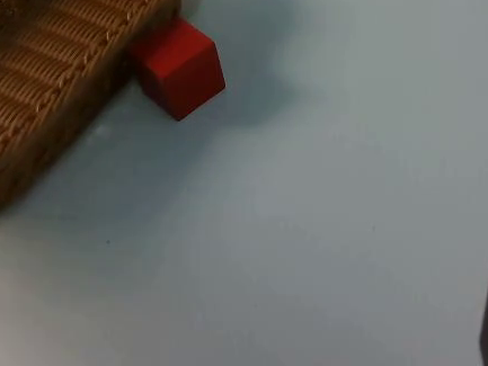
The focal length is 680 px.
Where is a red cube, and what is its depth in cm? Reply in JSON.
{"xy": [176, 56], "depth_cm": 49.5}
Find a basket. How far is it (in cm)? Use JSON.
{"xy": [27, 21], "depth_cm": 61.0}
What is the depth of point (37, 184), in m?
0.498
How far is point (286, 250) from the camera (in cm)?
43.6
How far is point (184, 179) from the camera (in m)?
0.484
